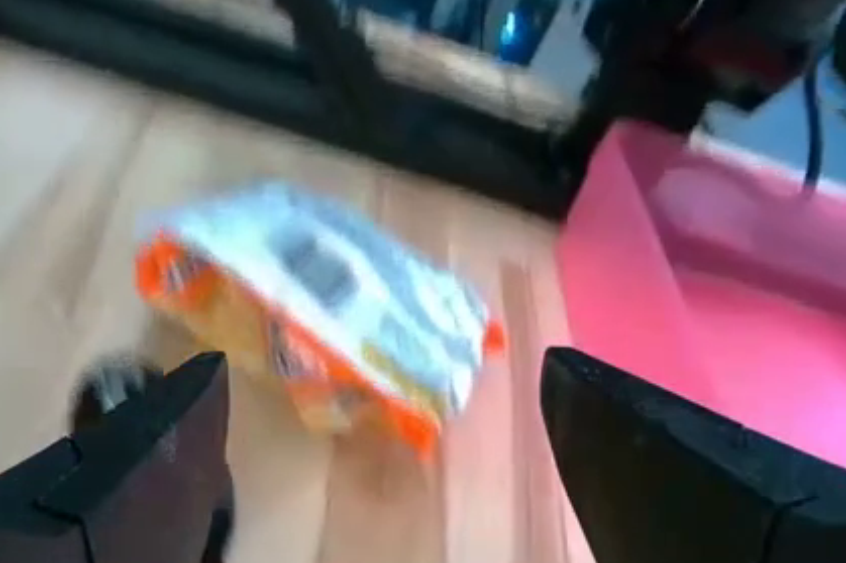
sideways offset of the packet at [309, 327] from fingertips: 2 centimetres to the left.
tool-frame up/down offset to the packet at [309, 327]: 2 centimetres down.
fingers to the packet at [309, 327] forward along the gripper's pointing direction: 7 centimetres.
